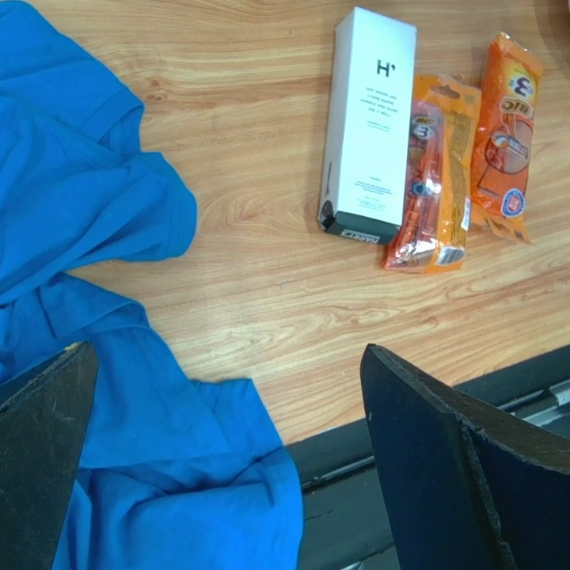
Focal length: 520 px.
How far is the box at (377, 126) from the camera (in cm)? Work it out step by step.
True size ~ 6.2 cm
Opposite edges: (327, 122), (409, 129)
Size in pixels = sqrt((409 - 327)**2 + (129 - 122)**2) = 82 px
Distance from the camera = focal length * true size / size in pixels = 520 * 6.2 / 82 = 39.3 cm
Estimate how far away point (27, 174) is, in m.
0.31
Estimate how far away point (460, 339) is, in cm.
43.4
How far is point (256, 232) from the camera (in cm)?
38.5
